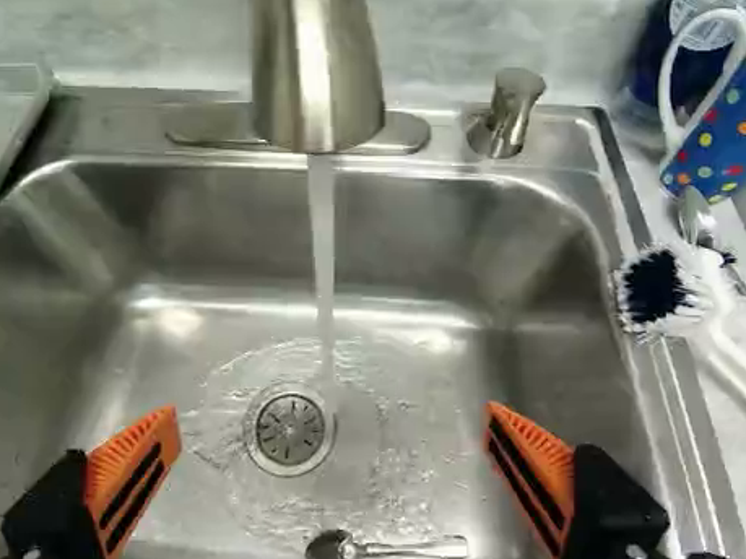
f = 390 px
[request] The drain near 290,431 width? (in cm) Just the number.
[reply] 10.4
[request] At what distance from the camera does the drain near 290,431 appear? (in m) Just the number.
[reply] 0.468
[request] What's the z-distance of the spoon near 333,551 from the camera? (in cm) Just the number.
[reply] 41.0
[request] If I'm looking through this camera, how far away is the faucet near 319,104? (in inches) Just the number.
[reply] 5.3
